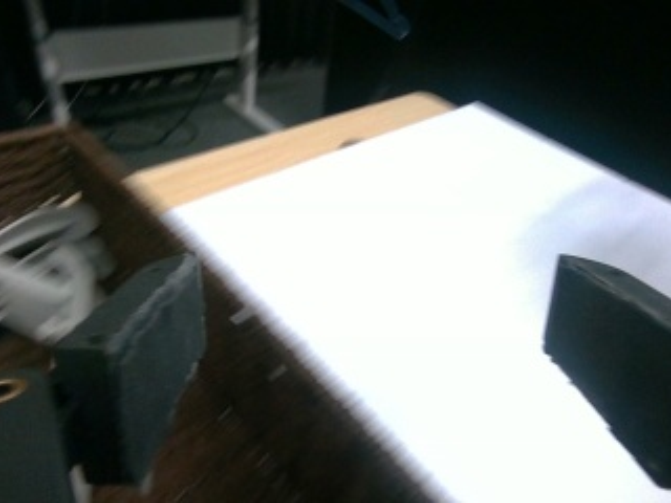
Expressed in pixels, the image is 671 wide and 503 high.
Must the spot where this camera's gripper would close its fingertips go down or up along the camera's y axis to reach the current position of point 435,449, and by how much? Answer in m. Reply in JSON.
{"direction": "down", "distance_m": 0.119}

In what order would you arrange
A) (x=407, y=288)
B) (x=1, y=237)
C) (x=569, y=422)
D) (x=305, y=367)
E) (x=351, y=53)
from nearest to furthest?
1. (x=305, y=367)
2. (x=1, y=237)
3. (x=569, y=422)
4. (x=407, y=288)
5. (x=351, y=53)

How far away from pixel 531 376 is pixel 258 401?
8.74 inches

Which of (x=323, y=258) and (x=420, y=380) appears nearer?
(x=420, y=380)

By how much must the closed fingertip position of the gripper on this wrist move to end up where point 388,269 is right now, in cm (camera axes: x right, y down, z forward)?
(3.8, 0.8, 29.6)

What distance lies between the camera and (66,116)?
5.012ft

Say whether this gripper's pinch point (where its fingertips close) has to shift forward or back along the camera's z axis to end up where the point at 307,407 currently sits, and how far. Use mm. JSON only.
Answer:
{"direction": "forward", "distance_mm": 75}

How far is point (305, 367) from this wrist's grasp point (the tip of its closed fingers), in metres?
0.077

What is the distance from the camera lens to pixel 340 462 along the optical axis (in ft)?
0.610

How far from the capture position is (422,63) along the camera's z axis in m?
1.441

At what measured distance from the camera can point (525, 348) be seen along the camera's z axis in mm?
364

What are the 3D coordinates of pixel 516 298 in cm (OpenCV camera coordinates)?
(16.2, 4.2, 40.7)

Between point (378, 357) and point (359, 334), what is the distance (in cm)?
2.4

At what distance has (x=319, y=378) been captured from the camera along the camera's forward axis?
0.567 feet

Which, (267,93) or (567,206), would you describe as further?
(267,93)

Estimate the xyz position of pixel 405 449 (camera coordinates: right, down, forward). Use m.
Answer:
(0.044, 0.125, 0.287)

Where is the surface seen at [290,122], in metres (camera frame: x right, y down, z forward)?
(-0.205, -0.586, 2.070)

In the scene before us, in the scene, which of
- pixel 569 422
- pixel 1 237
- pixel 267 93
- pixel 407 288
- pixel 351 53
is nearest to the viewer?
pixel 1 237

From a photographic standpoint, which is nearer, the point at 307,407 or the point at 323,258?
the point at 307,407

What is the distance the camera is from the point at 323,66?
2.612m

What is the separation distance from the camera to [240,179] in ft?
1.684

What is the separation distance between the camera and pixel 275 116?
2.092m

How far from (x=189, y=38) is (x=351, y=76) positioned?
0.639 metres

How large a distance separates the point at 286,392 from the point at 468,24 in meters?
1.225

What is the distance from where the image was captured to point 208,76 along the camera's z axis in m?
2.220

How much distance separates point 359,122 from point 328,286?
355 mm

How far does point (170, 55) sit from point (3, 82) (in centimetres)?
65.0
